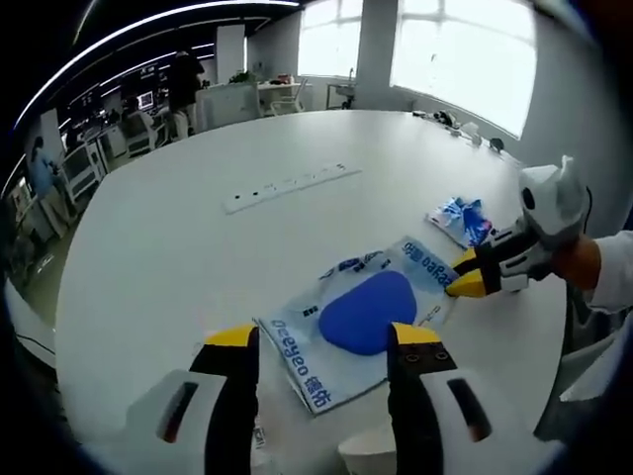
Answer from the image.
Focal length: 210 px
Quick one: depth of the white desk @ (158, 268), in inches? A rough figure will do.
Estimated at 9 in.
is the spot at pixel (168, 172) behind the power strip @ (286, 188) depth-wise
yes
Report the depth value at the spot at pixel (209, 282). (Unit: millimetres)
Looks like 219 mm.
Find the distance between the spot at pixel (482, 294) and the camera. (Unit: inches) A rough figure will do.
The camera is 7 in from the spot at pixel (482, 294).
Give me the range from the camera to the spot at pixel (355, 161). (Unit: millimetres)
I'd estimate 472 mm.
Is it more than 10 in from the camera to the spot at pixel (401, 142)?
yes
